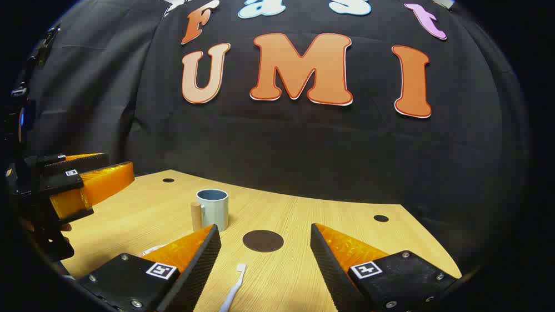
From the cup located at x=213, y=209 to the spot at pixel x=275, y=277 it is 20.5 cm.
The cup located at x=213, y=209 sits 34.8 cm from the camera.
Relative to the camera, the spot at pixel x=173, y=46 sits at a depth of 71.2 cm.
